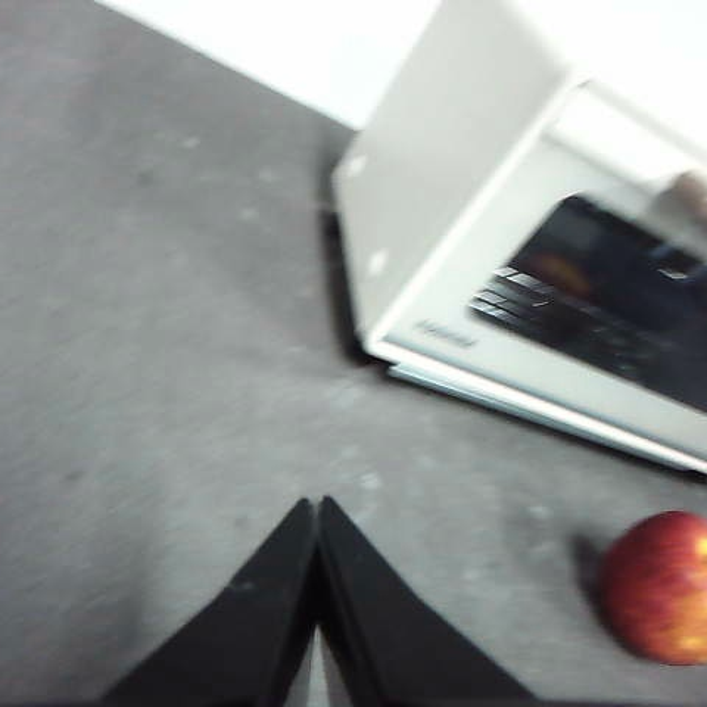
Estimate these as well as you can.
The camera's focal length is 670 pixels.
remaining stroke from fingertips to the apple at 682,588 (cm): 17.1
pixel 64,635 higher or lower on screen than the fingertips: lower
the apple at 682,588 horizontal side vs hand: right
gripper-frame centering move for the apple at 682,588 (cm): right: 18.3 / down: 15.8
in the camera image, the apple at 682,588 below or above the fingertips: below
